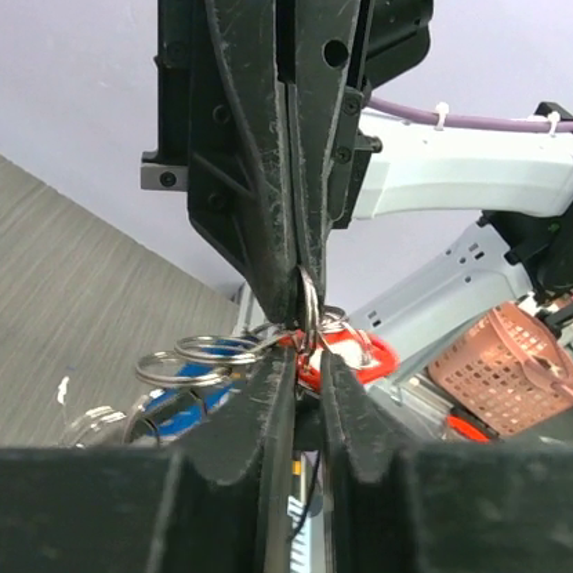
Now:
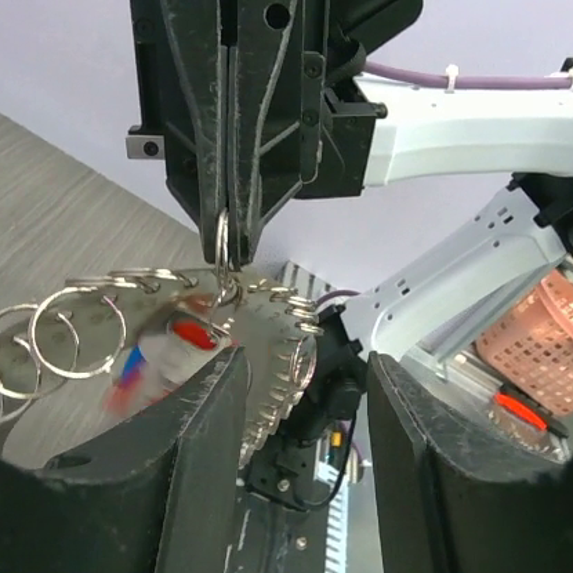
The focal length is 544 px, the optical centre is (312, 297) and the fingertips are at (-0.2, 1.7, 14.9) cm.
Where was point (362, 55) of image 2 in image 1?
[368, 90]
